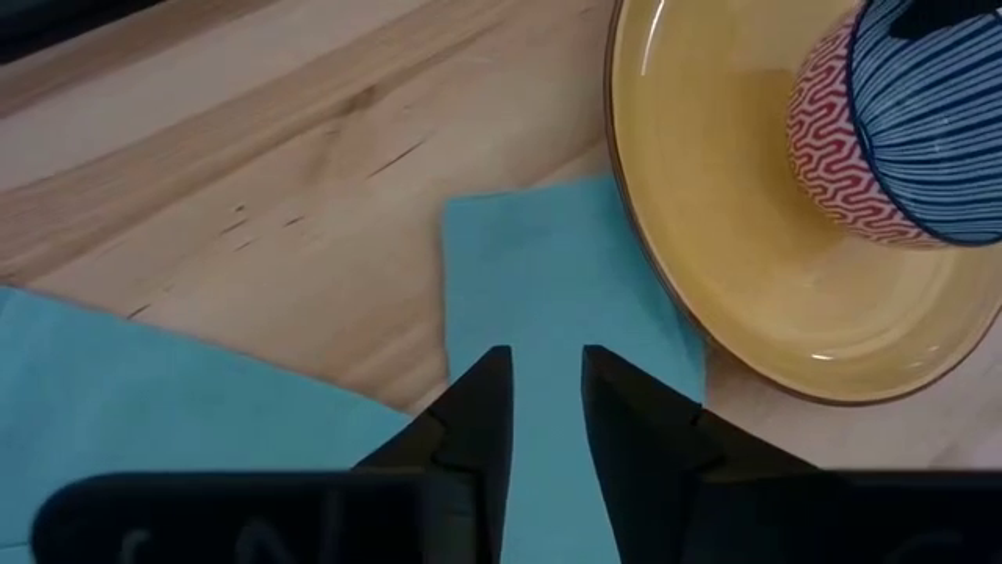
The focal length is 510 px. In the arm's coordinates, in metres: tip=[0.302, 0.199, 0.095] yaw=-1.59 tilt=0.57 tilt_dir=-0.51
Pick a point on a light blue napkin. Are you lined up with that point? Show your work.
Light blue napkin: at (555, 290)
Going straight down, the gripper lands at: (462, 370)
Error right in the picture: about 0.038 m
Error up in the picture: about 0.033 m
Picture right, in the arm's axes = (cos(yaw), sin(yaw)) = (cos(-1.59), sin(-1.59)) = (-0.019, -1.000)
Picture up, in the arm's axes = (-sin(yaw), cos(yaw)) = (1.000, -0.019)
Move = error right * picture right + error up * picture up = 0.038 * (-0.019, -1.000) + 0.033 * (1.000, -0.019) = (0.032, -0.039) m
Goal = tip + move = (0.302, 0.199) + (0.032, -0.039) = (0.334, 0.160) m
Length of the move = sqrt(0.032^2 + (-0.039)^2) = 0.050 m
Lined up (within 0.02 m)? 0.050 >= 0.02, so no
